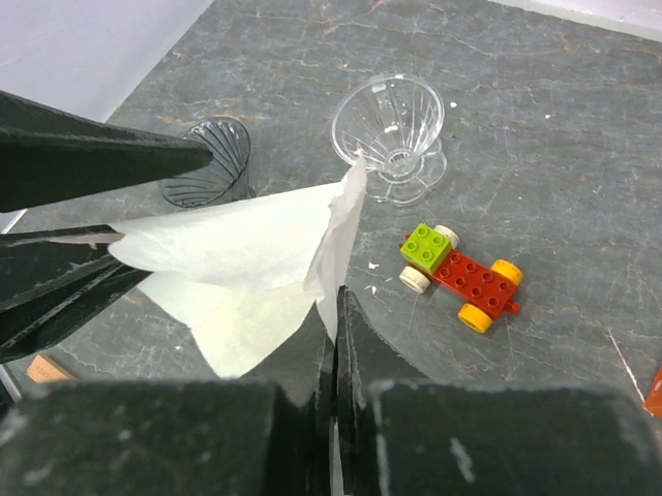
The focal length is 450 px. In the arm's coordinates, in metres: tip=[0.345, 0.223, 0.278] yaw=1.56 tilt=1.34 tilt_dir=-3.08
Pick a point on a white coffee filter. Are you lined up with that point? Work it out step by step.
White coffee filter: at (238, 258)
Going straight down, the gripper lands at: (433, 398)
Offset right in the picture ≈ -0.024 m
Offset up in the picture ≈ 0.007 m
Picture right, in the arm's axes = (cos(yaw), sin(yaw)) = (cos(1.56), sin(1.56)) = (0.011, 1.000)
Picture up, in the arm's axes = (-sin(yaw), cos(yaw)) = (-1.000, 0.011)
Move = offset right * picture right + offset up * picture up = -0.024 * (0.011, 1.000) + 0.007 * (-1.000, 0.011) = (-0.007, -0.024) m
New position = tip + move = (0.345, 0.223) + (-0.007, -0.024) = (0.338, 0.199) m
Distance to move = sqrt((-0.007)^2 + (-0.024)^2) = 0.025 m
Lined up (within 0.02 m)? 0.025 >= 0.02, so no
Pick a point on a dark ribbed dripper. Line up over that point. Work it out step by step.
Dark ribbed dripper: at (228, 152)
Going straight down, the gripper lands at: (433, 398)
Offset right in the picture ≈ -0.199 m
Offset up in the picture ≈ 0.262 m
Picture right, in the arm's axes = (cos(yaw), sin(yaw)) = (cos(1.56), sin(1.56)) = (0.011, 1.000)
Picture up, in the arm's axes = (-sin(yaw), cos(yaw)) = (-1.000, 0.011)
Move = offset right * picture right + offset up * picture up = -0.199 * (0.011, 1.000) + 0.262 * (-1.000, 0.011) = (-0.264, -0.196) m
New position = tip + move = (0.345, 0.223) + (-0.264, -0.196) = (0.081, 0.027) m
Distance to move = sqrt((-0.264)^2 + (-0.196)^2) = 0.329 m
Lined up already (within 0.02 m)? 0.329 >= 0.02, so no
